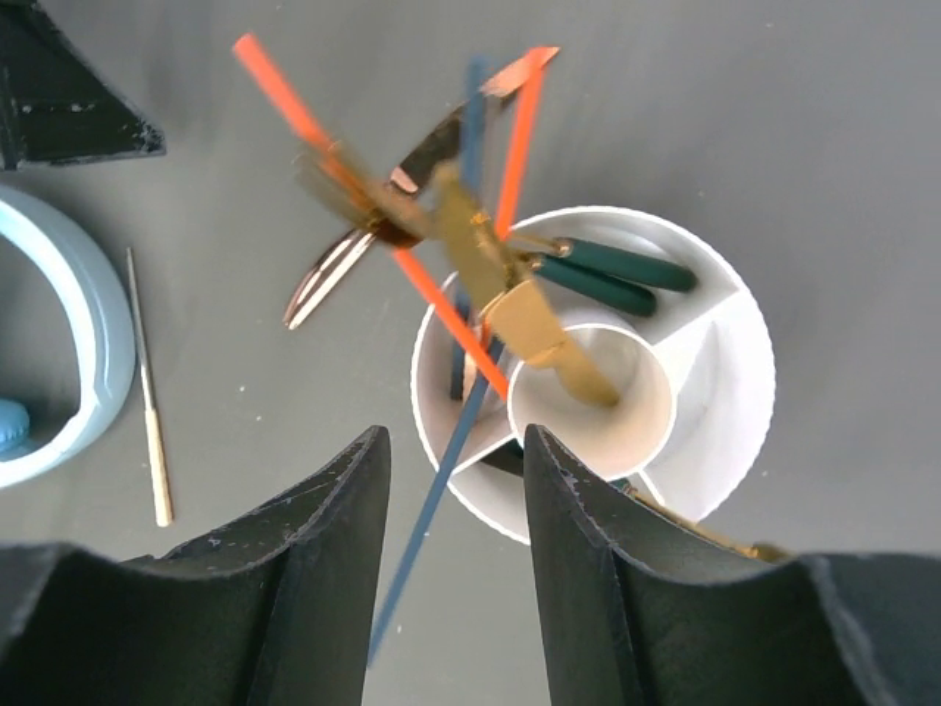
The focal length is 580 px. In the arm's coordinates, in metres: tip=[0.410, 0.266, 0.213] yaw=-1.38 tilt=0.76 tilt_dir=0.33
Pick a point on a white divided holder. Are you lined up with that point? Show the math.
White divided holder: pixel (732, 412)
Spot straight below the gripper: (492, 372)
Offset right in the picture ≈ 0.108 m
Offset up in the picture ≈ -0.016 m
Picture right, in the arm's axes = (cos(yaw), sin(yaw)) = (cos(-1.38), sin(-1.38)) = (0.190, -0.982)
Picture up, in the arm's axes = (-sin(yaw), cos(yaw)) = (0.982, 0.190)
Move = offset right * picture right + offset up * picture up = 0.108 * (0.190, -0.982) + (-0.016) * (0.982, 0.190) = (0.005, -0.109) m
New position = tip + move = (0.410, 0.266) + (0.005, -0.109) = (0.415, 0.157) m
Length of the move = sqrt(0.005^2 + (-0.109)^2) = 0.109 m
Lined up (within 0.02 m)? 0.109 >= 0.02, so no
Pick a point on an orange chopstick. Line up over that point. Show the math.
Orange chopstick: pixel (250, 50)
Spot straight below the gripper: (492, 372)
Offset right in the picture ≈ -0.145 m
Offset up in the picture ≈ 0.172 m
Picture right, in the arm's axes = (cos(yaw), sin(yaw)) = (cos(-1.38), sin(-1.38)) = (0.190, -0.982)
Picture up, in the arm's axes = (-sin(yaw), cos(yaw)) = (0.982, 0.190)
Move = offset right * picture right + offset up * picture up = -0.145 * (0.190, -0.982) + 0.172 * (0.982, 0.190) = (0.141, 0.175) m
New position = tip + move = (0.410, 0.266) + (0.141, 0.175) = (0.551, 0.441) m
Length of the move = sqrt(0.141^2 + 0.175^2) = 0.225 m
Lined up already (within 0.02 m)? 0.225 >= 0.02, so no
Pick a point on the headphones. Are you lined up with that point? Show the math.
Headphones: pixel (50, 239)
Spot straight below the gripper: (492, 372)
Offset right in the picture ≈ -0.251 m
Offset up in the picture ≈ 0.064 m
Picture right, in the arm's axes = (cos(yaw), sin(yaw)) = (cos(-1.38), sin(-1.38)) = (0.190, -0.982)
Picture up, in the arm's axes = (-sin(yaw), cos(yaw)) = (0.982, 0.190)
Move = offset right * picture right + offset up * picture up = -0.251 * (0.190, -0.982) + 0.064 * (0.982, 0.190) = (0.015, 0.259) m
New position = tip + move = (0.410, 0.266) + (0.015, 0.259) = (0.425, 0.525) m
Length of the move = sqrt(0.015^2 + 0.259^2) = 0.259 m
Lined up (within 0.02 m)? 0.259 >= 0.02, so no
